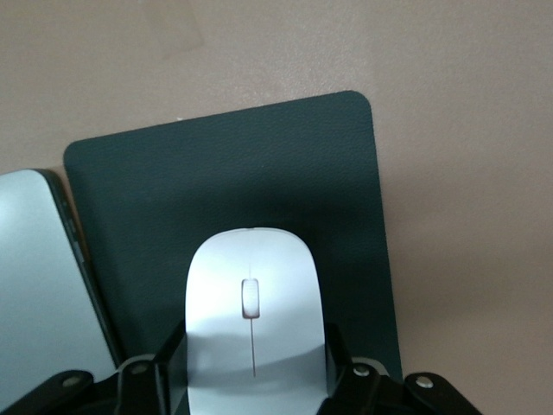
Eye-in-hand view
Q1. From the camera, how far is the point at (314, 368)? (in centimetres) Number only.
A1. 13.2

Q2. Relative to the camera, is the glossy white mouse at (252, 315) farther off than the point at (54, 335)?
A2. No

Q3. Find the distance between the point at (376, 178) and the camera. (in centimetres) Number only.
A3. 17.2

Q4. Estimate depth: the point at (76, 391). (in centimetres) Number only.
A4. 10.1

